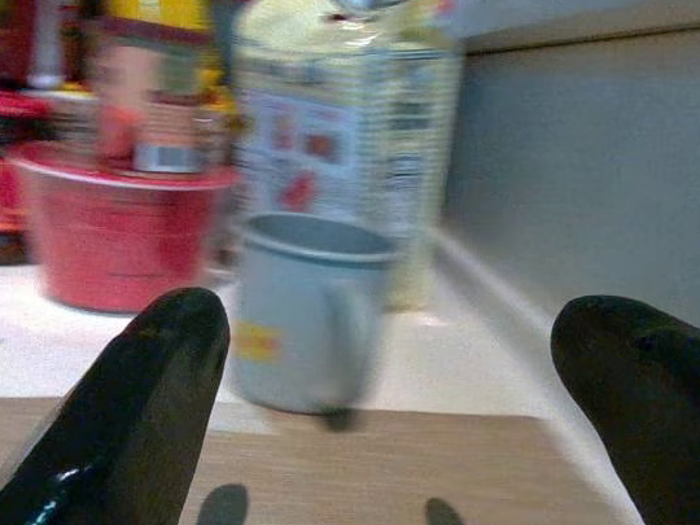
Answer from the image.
the red bowl near (117, 230) vs the spot at (606, 326) nearer camera	spot at (606, 326)
depth to the spot at (618, 372) (inches)	3.2
the spot at (186, 79) camera range (inches)	10.8
camera depth of the spot at (52, 358) (inches)	9.9
